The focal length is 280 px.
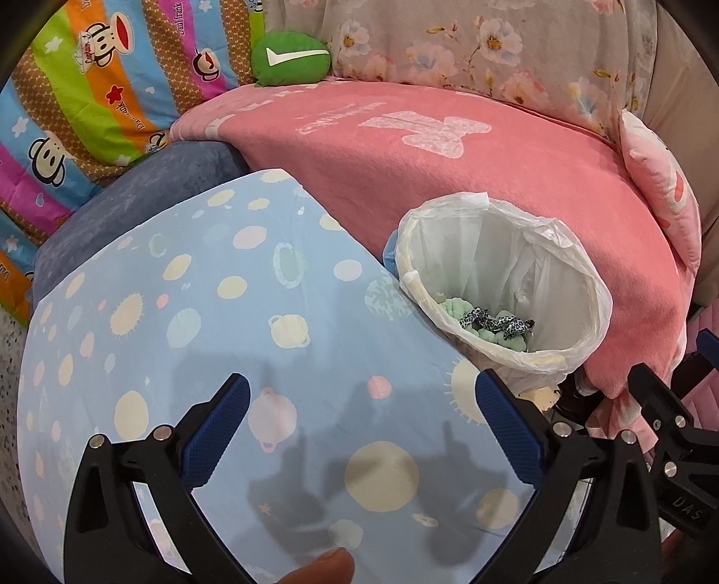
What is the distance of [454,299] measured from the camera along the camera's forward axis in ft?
1.37

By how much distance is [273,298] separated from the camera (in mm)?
261

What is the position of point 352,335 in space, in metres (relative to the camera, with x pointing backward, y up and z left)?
(-0.233, -0.038, 0.006)

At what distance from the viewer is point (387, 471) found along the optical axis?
16.2 cm

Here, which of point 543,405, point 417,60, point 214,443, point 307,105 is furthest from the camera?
point 417,60

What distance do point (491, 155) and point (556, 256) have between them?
0.695 ft

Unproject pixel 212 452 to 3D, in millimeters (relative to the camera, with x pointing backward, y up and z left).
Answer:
(-72, -54, 50)

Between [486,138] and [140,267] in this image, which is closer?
[140,267]

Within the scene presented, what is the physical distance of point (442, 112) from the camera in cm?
54.9

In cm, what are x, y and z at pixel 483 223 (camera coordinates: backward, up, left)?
(-34.7, 9.3, -17.1)

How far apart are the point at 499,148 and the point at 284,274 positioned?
1.449 ft

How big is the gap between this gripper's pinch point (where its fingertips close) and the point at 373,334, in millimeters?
103

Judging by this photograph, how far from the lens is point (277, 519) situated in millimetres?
137

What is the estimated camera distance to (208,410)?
7.8 centimetres

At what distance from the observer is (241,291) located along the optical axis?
0.875 feet

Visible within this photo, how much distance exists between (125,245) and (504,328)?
62.3 centimetres

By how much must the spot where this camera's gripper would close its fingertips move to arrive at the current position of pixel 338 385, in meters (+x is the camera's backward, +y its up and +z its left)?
(-0.074, -0.038, 0.017)

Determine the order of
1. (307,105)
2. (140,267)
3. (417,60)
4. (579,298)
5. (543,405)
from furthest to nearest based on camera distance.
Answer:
1. (417,60)
2. (307,105)
3. (543,405)
4. (140,267)
5. (579,298)

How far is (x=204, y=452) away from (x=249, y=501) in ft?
0.42

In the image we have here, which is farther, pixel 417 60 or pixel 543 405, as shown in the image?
pixel 417 60

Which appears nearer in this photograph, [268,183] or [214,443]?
[214,443]

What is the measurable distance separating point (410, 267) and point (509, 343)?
206 millimetres

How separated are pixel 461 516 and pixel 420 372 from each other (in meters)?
0.12

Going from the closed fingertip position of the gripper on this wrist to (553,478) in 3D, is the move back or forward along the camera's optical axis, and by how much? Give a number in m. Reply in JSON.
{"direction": "back", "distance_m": 0.087}

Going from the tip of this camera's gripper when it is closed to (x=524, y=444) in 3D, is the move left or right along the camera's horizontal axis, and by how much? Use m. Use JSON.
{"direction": "right", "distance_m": 0.051}

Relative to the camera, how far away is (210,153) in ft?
1.97

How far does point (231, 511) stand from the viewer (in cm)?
13.7
